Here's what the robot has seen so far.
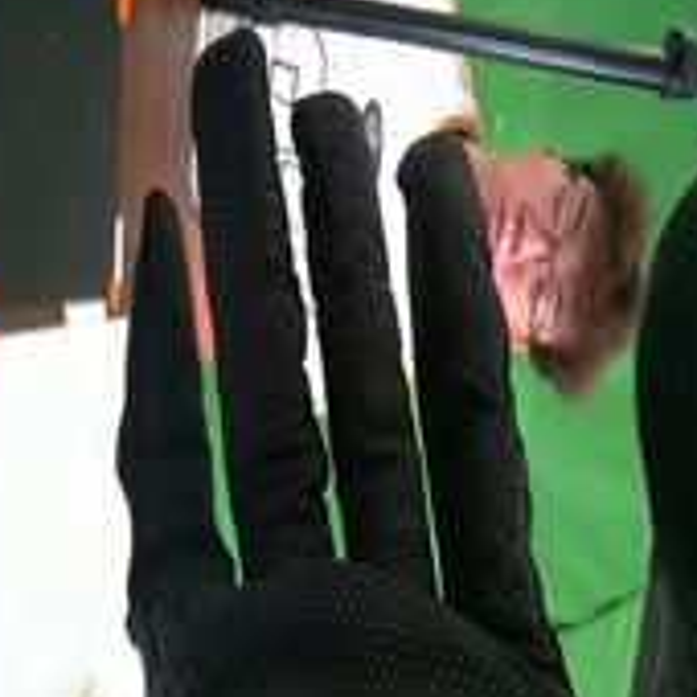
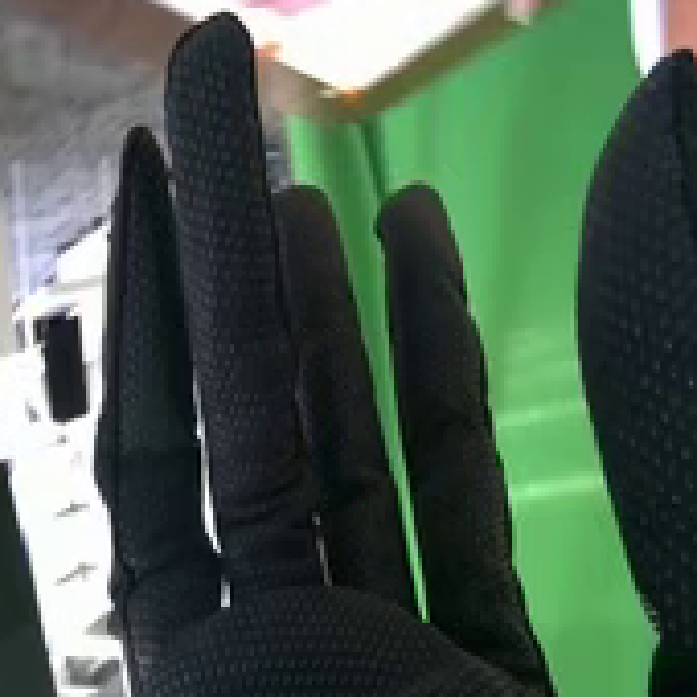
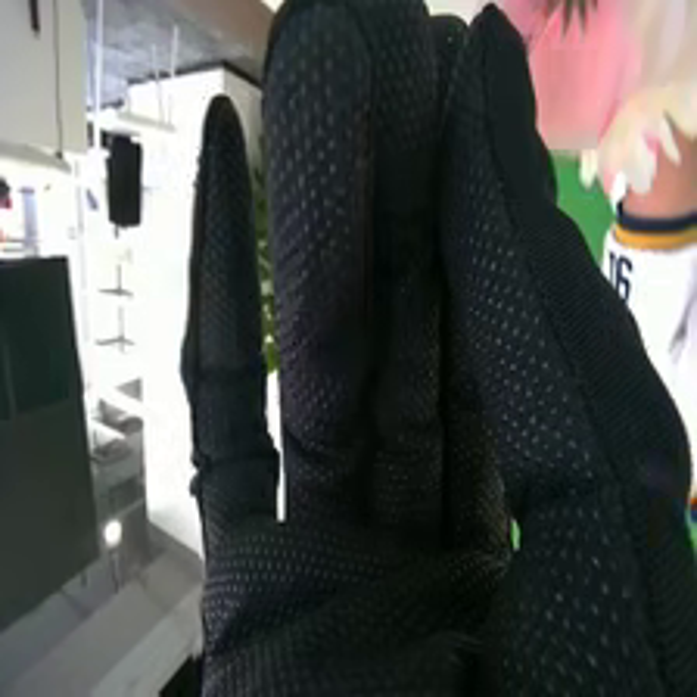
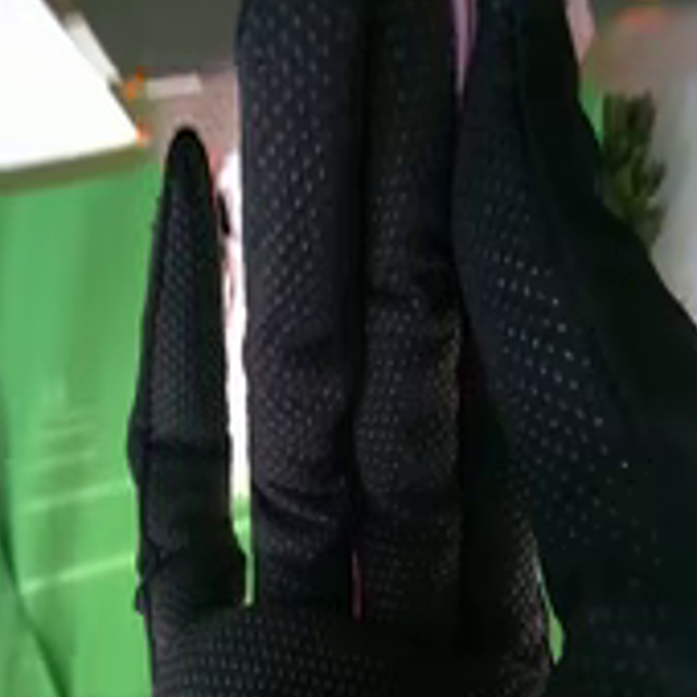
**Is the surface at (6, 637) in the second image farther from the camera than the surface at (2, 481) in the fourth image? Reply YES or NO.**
NO.

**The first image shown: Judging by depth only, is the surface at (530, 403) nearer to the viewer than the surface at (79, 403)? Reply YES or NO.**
NO.

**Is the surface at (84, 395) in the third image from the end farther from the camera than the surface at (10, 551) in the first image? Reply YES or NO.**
YES.

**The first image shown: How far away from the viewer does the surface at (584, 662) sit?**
114.5 centimetres.

